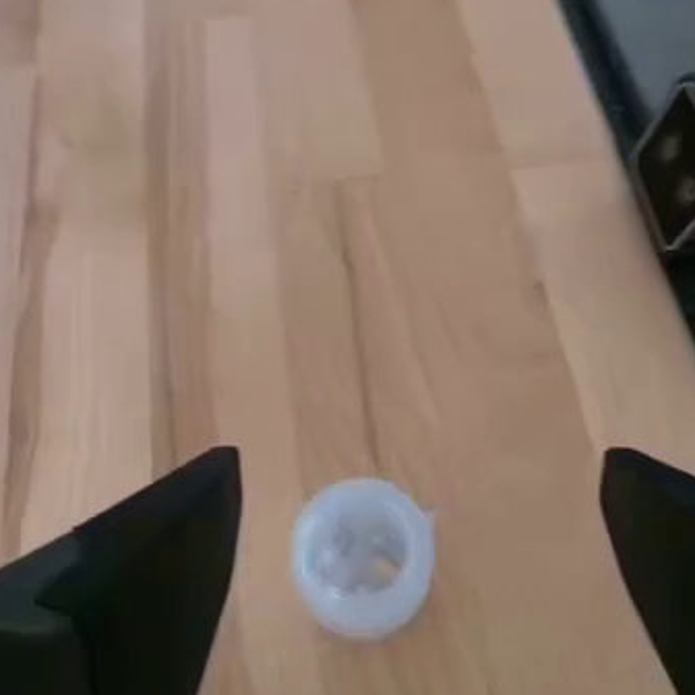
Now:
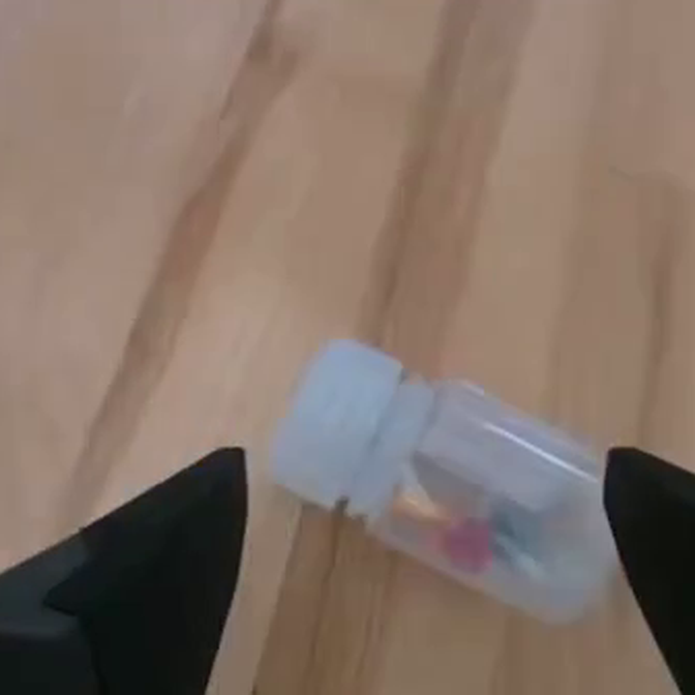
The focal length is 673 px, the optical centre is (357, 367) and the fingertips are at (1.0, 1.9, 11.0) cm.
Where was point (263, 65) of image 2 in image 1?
[36, 226]
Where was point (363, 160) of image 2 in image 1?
[122, 257]
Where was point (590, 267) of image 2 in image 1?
[294, 260]
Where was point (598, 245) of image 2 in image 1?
[296, 242]
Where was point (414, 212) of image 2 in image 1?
[165, 274]
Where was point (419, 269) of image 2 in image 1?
[179, 312]
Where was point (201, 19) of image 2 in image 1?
out of view
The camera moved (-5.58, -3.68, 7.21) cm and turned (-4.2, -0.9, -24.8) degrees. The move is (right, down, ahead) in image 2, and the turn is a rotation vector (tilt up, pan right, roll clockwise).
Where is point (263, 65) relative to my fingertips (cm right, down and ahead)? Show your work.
Match in image 1: (36, 226)
Lens distortion: small
Without the rotation = (36, 226) rotated by (4.2, 0.9, 24.8) degrees = (141, 53)
Disparity in x = 141 - 263 = -122 px
Pixels from centre = 141 - 357 = -216 px
Depth = (focal length * move right - pixels from centre * move ahead) / disparity = (673 * (-5.58) - (-216) * 7.21) / (-122) = (-3755.34 - (-1557.36)) / (-122) = -2197.98 / (-122) = 18.0 cm
Right of the camera = (x - centre x) * depth / focal length = (263 - 357) * 18.0 / 673 = -2.5 cm
Down from the camera = (y - centre y) * depth / focal length = (65 - 367) * 18.0 / 673 = -8.1 cm
From the fingertips = (right, down, depth) - fingertips = (-2.5, -8.1, 18.0) - (1.0, 1.9, 11.0) = (-3.5, -10.0, 7.0) cm
Is that point where the fingertips would close? no
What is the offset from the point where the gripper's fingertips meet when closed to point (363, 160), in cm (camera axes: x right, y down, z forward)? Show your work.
Match in image 1: (122, 257)
Lens distortion: small
Without the rotation = (122, 257) rotated by (4.2, 0.9, 24.8) degrees = (208, 120)
Disparity in x = 208 - 363 = -155 px
Pixels from centre = 208 - 357 = -149 px
Depth = (focal length * move right - pixels from centre * move ahead) / disparity = (673 * (-5.58) - (-149) * 7.21) / (-155) = (-3755.34 - (-1074.29)) / (-155) = -2681.05 / (-155) = 17.3 cm
Right of the camera = (x - centre x) * depth / focal length = (363 - 357) * 17.3 / 673 = 0.2 cm
Down from the camera = (y - centre y) * depth / focal length = (160 - 367) * 17.3 / 673 = -5.3 cm
From the fingertips = (right, down, depth) - fingertips = (0.2, -5.3, 17.3) - (1.0, 1.9, 11.0) = (-0.8, -7.2, 6.3) cm
Is that point where the fingertips would close? no
